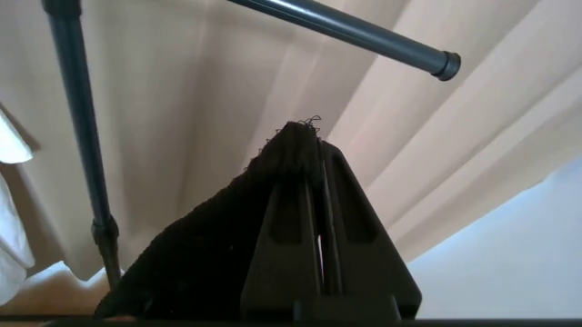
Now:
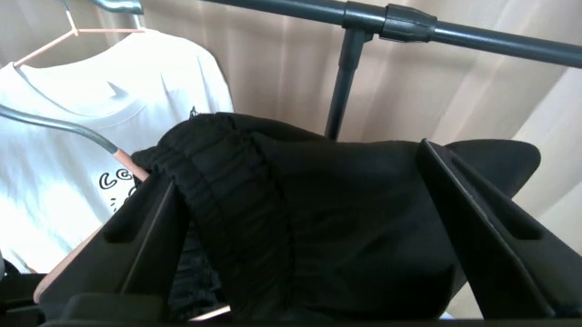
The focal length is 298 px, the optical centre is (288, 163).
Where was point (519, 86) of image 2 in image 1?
[343, 64]
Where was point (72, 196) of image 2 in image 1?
out of view
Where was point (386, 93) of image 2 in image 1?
[209, 60]
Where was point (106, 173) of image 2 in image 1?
out of view
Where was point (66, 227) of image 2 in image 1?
out of view
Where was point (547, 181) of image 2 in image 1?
[371, 157]
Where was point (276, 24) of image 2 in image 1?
out of view
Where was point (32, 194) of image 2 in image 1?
out of view
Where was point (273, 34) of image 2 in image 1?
out of view
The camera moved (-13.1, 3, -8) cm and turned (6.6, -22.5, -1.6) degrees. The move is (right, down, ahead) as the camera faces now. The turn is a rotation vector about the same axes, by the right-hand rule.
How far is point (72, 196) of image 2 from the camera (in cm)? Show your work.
In image 1: out of view, so can't triangulate
Depth ≈ 50.0 cm
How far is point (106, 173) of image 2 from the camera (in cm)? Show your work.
In image 1: out of view, so can't triangulate
Depth ≈ 55.4 cm
